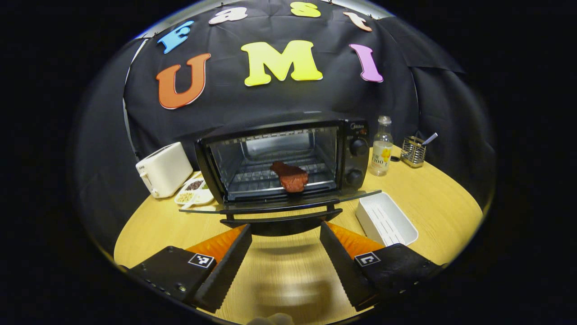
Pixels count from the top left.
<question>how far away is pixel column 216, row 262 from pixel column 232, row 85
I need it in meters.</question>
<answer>0.618 metres.</answer>
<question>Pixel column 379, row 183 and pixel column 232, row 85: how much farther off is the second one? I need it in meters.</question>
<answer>0.145 metres.</answer>
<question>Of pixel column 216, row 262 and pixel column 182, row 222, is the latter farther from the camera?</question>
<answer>Yes.</answer>
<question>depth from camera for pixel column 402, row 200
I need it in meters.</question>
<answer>0.245 metres.</answer>
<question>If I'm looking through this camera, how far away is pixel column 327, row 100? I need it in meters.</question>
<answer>0.537 metres.</answer>
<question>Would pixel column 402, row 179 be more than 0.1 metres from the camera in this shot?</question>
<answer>Yes.</answer>
